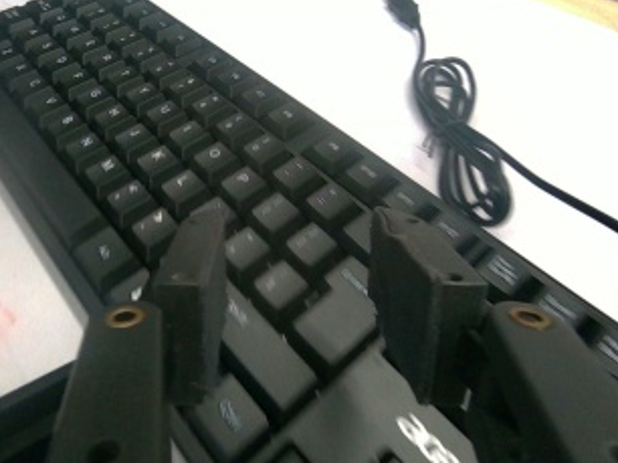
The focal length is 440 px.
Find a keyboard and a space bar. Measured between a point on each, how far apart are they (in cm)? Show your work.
Keyboard: at (134, 132), depth ~ 19.2 cm
Space bar: at (71, 215), depth ~ 16.7 cm
Difference in the image plane ~ 4.0 cm
Depth difference = 19.2 - 16.7 = 2.5 cm
Straight-line distance = sqrt(difference in the image plane**2 + depth difference**2) = sqrt(4.0**2 + 2.5**2) = 4.7 cm
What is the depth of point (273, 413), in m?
0.124
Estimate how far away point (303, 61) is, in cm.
26.3
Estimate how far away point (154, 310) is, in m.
0.071
